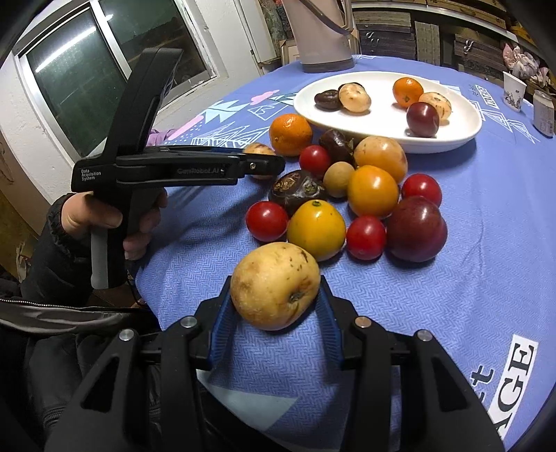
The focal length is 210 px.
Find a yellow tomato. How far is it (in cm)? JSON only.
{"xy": [317, 226], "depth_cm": 12.1}
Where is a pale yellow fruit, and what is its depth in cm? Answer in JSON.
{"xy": [275, 283], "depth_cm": 8.9}
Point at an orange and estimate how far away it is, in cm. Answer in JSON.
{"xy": [290, 132], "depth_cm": 20.0}
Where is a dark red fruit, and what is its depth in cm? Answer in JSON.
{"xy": [423, 185], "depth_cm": 11.9}
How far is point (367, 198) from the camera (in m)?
0.127
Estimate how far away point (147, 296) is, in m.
0.164
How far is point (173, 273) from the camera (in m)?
0.167
